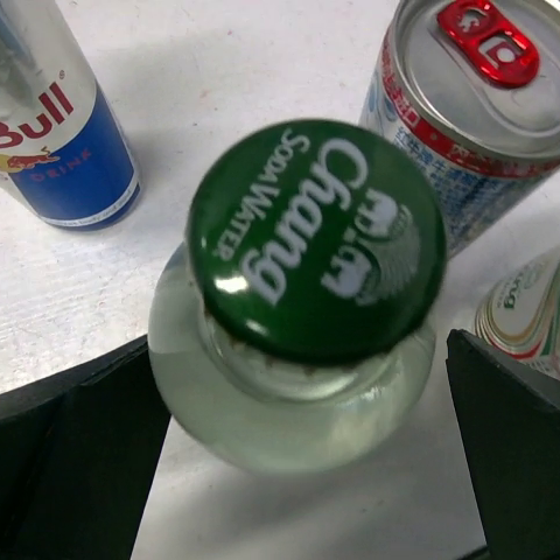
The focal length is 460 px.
- Depth to the can located at [491, 92], please. A rough figure will do. Reply in plain English.
- The can located at [491, 92] sits 10 centimeters from the camera.
- Need depth of the small bottle located at [292, 341] from the camera. A rough figure will do. Reply in plain English.
- The small bottle located at [292, 341] lies at roughly 6 centimeters from the camera.
- The can located at [491, 92], relative to the gripper: left side or right side? Reply in plain English.
- The lateral correction needed for the can located at [491, 92] is to the right.
